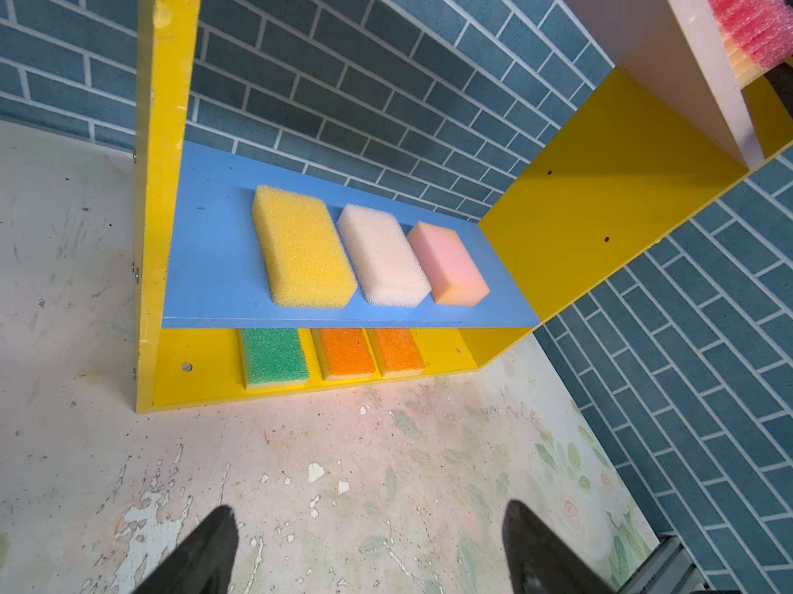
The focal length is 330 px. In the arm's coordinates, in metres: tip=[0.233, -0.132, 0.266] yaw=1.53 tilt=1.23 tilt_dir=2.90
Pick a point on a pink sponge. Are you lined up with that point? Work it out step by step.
Pink sponge: at (449, 266)
Where the gripper would land if lowered vertically: (198, 593)
Gap right in the image ~ 0.161 m
Gap up in the image ~ 0.278 m
Image right, in the arm's axes = (cos(yaw), sin(yaw)) = (cos(1.53), sin(1.53)) = (0.041, 0.999)
Image up, in the arm's axes = (-sin(yaw), cos(yaw)) = (-0.999, 0.041)
Move = gap right * image right + gap up * image up = 0.161 * (0.041, 0.999) + 0.278 * (-0.999, 0.041) = (-0.271, 0.172) m
New position = tip + move = (0.233, -0.132) + (-0.271, 0.172) = (-0.038, 0.040) m
Length of the move = sqrt((-0.271)**2 + 0.172**2) = 0.321 m
Lined up (within 0.02 m)? 0.321 >= 0.02, so no
